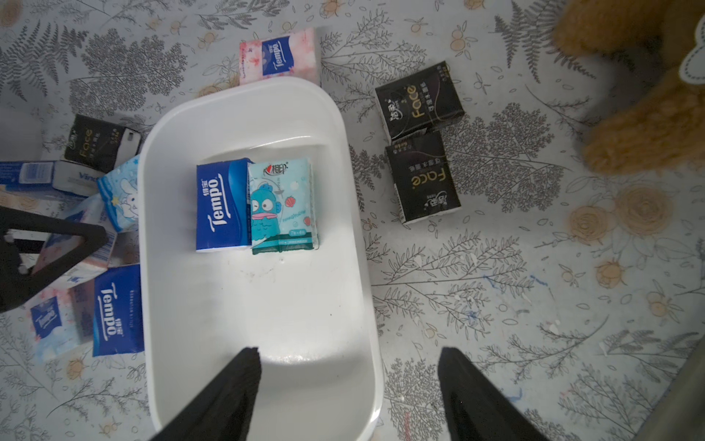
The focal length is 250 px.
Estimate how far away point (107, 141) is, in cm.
24.8
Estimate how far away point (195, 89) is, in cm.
26.6
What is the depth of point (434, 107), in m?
0.202
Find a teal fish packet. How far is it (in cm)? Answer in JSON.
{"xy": [282, 216], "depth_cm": 20.1}
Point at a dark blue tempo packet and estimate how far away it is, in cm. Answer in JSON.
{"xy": [118, 337], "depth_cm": 21.6}
